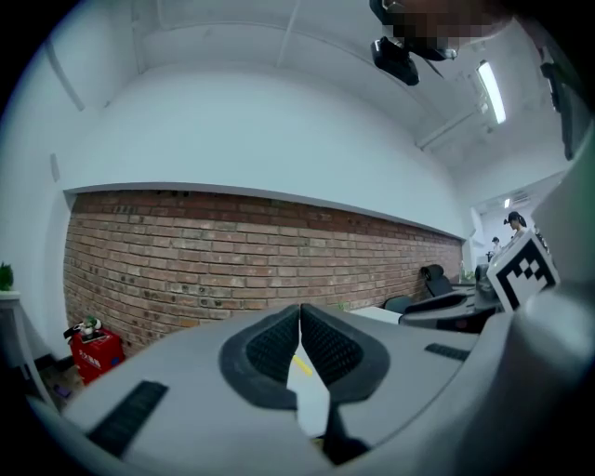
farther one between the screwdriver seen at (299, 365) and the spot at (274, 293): The spot at (274, 293).
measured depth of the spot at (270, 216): 78.3 centimetres.
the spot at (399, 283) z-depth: 102.2 centimetres.
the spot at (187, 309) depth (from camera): 55.4 centimetres.
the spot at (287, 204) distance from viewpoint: 82.9 centimetres.
